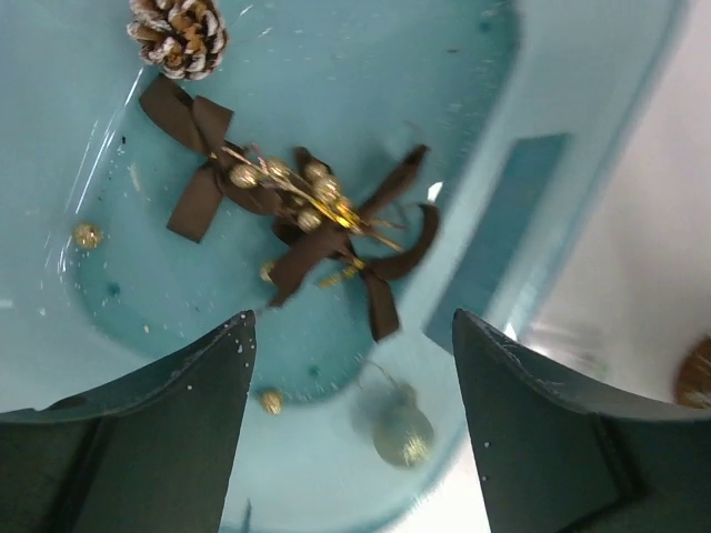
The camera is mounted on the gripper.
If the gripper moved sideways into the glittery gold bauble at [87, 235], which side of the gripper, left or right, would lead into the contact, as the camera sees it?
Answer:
left
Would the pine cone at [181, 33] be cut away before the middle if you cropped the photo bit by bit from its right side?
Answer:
no
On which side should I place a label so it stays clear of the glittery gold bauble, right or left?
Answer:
right
